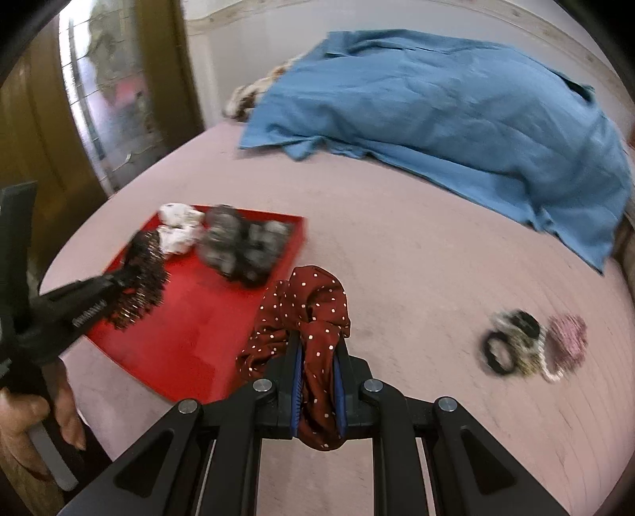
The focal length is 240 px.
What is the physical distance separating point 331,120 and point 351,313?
17.36 inches

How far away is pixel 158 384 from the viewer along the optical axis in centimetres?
18.5

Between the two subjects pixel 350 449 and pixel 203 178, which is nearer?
pixel 350 449

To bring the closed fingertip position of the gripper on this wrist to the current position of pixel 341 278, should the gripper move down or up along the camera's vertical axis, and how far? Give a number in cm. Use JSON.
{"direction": "up", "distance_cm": 3.0}

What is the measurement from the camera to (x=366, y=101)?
1.333 ft

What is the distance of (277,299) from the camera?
0.129m

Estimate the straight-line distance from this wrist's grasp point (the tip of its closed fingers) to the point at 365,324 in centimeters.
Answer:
11.6

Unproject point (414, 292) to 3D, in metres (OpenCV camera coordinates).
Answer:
(0.113, 0.021, 0.254)

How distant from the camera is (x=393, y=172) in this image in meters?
0.434

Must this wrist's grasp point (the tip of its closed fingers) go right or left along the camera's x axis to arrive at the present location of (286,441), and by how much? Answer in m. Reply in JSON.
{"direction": "left", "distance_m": 0.023}

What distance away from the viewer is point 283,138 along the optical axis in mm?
515

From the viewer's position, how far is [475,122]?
1.054 ft

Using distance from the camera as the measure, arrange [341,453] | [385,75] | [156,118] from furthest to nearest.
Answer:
[156,118] → [385,75] → [341,453]

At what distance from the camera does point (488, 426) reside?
0.487 feet

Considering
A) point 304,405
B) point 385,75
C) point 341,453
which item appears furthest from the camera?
point 385,75

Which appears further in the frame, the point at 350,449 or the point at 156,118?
the point at 156,118

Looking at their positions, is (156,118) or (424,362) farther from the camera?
(156,118)

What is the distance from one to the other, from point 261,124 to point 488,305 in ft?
2.008

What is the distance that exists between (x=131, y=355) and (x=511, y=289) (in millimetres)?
472

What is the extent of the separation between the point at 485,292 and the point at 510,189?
29.6cm

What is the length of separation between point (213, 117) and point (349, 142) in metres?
0.916

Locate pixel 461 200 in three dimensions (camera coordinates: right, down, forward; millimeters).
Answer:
(272, -134, 374)

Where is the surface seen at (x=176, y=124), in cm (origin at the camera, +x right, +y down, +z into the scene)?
(-64.3, -69.5, 85.1)

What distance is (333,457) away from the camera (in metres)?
0.151

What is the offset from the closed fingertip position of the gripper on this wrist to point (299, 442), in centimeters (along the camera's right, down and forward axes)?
(-1.2, 9.9, 3.1)

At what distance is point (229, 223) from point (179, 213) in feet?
0.356

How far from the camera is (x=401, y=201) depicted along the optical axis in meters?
0.366
